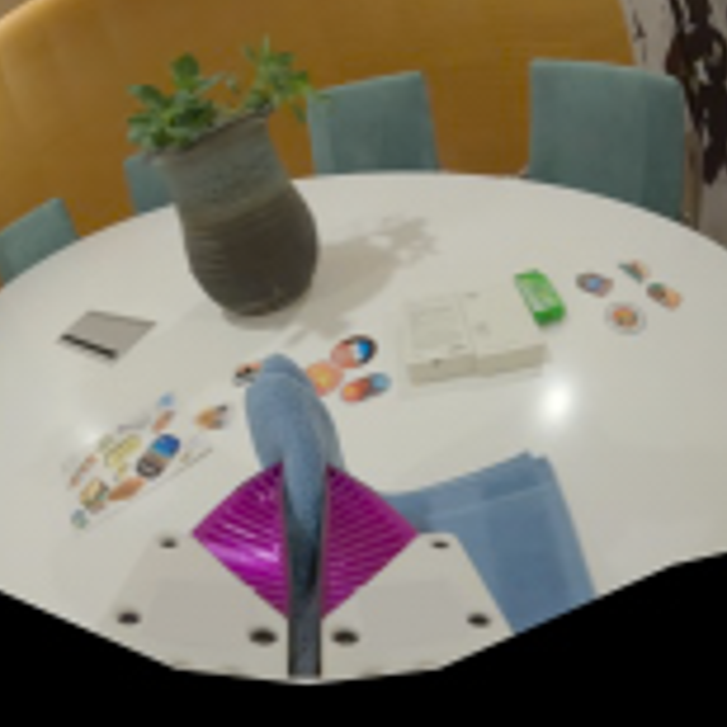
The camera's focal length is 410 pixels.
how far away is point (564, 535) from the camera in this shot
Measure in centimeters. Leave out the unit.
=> 26.7
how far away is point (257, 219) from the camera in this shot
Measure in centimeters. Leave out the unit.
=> 50.9
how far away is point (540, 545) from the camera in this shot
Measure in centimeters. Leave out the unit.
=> 26.6
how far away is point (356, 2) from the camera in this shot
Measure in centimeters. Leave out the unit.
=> 182.5
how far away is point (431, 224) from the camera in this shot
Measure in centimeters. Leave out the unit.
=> 71.7
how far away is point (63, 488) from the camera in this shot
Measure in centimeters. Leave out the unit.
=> 42.2
